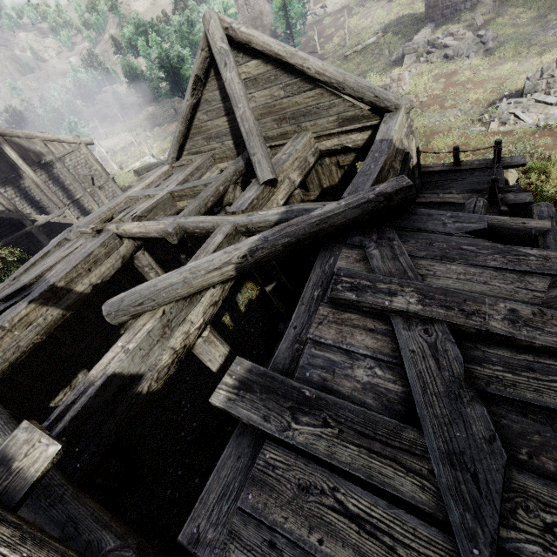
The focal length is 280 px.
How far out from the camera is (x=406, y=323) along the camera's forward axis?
2.77 metres

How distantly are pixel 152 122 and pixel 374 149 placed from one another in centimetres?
7286

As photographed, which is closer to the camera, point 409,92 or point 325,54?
point 409,92

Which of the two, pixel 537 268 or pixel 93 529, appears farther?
pixel 537 268

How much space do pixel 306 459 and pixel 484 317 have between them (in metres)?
2.08

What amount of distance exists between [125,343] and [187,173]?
23.2 feet

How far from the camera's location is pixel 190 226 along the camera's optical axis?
20.6 ft

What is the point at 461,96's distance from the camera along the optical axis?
16.7 meters

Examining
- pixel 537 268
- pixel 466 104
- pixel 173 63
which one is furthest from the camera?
pixel 173 63

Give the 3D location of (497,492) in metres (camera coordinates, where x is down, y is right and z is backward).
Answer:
(1.39, 1.42, -1.81)

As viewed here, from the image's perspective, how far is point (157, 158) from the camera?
3397 centimetres

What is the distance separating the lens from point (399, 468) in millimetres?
2004

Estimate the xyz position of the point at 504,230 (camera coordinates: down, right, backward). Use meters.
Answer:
(-0.63, 2.93, -3.62)

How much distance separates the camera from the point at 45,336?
20.5ft

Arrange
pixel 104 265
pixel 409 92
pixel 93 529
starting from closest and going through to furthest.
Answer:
1. pixel 93 529
2. pixel 104 265
3. pixel 409 92

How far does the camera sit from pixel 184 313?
4516mm

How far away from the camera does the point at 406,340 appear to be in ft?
8.66

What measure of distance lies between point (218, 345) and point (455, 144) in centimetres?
1581

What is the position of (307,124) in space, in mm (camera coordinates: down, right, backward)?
(-4447, 844, -8062)

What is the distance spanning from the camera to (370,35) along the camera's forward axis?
33.5m

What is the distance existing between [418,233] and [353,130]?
209 inches

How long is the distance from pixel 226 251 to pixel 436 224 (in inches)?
115
